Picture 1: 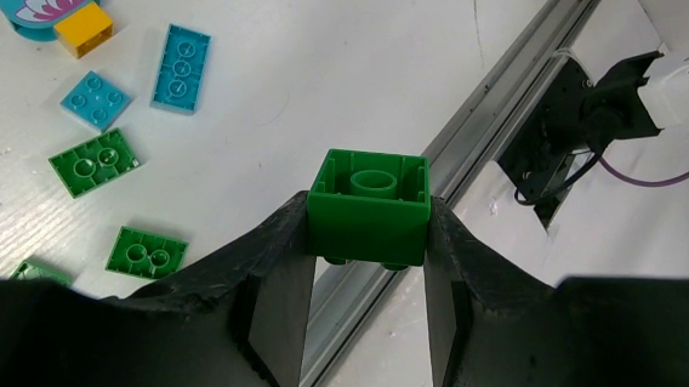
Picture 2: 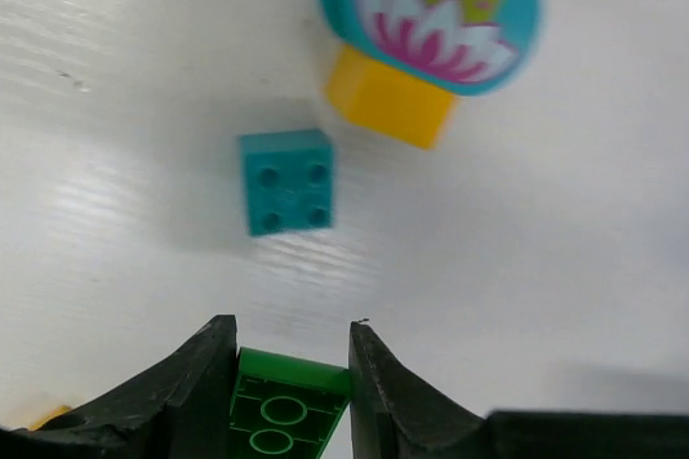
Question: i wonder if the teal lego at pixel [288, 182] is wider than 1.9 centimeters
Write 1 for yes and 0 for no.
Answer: 1

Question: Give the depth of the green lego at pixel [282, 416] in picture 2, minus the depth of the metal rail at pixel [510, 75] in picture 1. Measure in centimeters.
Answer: -46.1 centimeters

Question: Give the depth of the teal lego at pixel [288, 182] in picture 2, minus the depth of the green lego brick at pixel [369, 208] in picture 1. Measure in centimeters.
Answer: 4.0 centimeters

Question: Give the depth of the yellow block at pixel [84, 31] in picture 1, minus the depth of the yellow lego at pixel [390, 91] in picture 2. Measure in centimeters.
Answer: 17.4 centimeters

